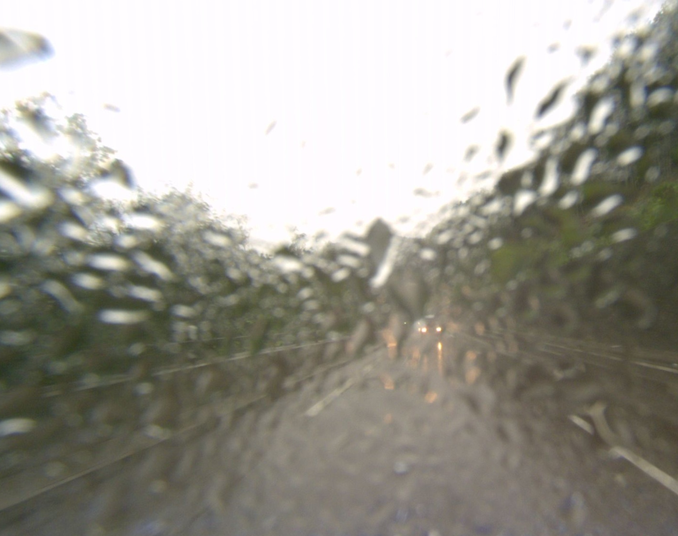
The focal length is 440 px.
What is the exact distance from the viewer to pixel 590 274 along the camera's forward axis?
2105 centimetres

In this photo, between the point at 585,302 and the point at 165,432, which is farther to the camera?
the point at 585,302

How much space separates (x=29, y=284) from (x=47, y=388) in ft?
8.42

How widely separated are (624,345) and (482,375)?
6398 millimetres

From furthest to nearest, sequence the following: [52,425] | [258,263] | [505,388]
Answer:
[258,263] → [505,388] → [52,425]

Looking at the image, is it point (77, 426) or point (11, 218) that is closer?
point (77, 426)

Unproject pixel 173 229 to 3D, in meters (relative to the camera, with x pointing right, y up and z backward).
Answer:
(-5.62, 1.20, -17.33)

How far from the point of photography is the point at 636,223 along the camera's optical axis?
25.7 meters

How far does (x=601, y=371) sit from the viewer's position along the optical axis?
381 inches

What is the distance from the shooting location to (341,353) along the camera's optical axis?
58.4ft

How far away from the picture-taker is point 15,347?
10.1 meters

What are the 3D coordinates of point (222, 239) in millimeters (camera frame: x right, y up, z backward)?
(-4158, 925, -18108)

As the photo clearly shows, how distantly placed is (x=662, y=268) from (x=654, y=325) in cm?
214

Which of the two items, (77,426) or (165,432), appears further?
(165,432)

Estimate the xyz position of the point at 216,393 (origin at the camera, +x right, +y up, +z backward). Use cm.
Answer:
(-212, -232, -819)

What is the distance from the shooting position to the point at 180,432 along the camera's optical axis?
662 centimetres

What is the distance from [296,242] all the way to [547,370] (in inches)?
2478

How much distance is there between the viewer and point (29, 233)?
10447mm

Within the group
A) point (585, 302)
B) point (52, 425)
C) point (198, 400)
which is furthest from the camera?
point (585, 302)

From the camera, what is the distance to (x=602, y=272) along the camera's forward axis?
19.6 metres

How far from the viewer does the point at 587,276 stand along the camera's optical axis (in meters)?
21.4

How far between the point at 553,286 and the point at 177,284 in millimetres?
23156

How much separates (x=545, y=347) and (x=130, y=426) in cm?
1598
